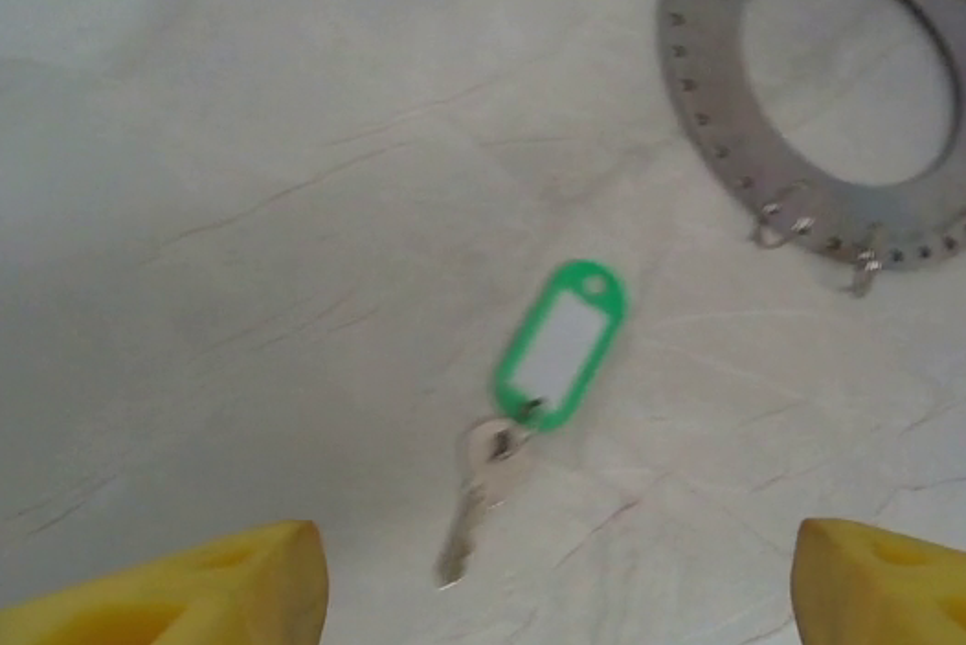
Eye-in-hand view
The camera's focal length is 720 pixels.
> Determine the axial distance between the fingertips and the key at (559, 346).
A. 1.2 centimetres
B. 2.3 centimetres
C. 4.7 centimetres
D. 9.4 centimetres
D.
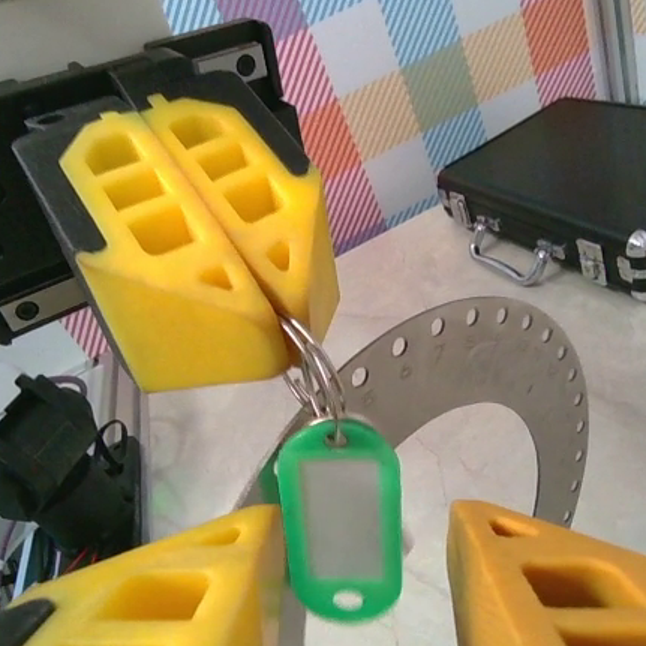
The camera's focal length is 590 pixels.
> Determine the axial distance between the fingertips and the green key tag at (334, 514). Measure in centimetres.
0.6 centimetres
